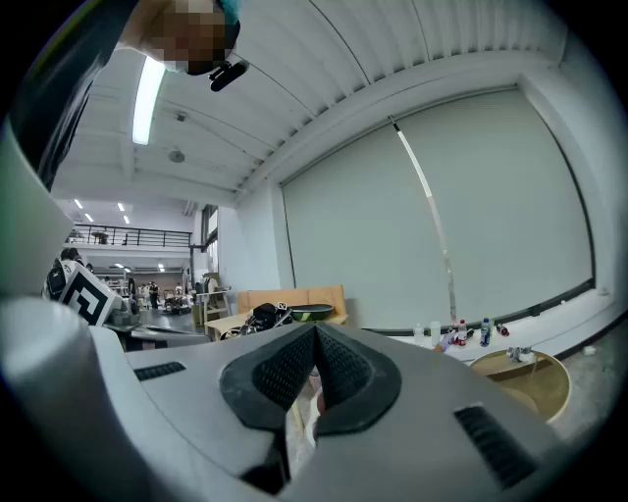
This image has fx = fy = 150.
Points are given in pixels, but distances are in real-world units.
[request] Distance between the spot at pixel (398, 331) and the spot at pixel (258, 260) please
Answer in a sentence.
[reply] It's about 2.04 metres.
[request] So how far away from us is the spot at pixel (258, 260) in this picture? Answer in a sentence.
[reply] I'd say 2.18 metres.
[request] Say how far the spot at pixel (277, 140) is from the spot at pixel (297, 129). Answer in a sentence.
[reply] It's about 0.33 metres.
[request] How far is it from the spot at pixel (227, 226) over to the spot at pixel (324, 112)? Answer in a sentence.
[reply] I get 2.95 metres.
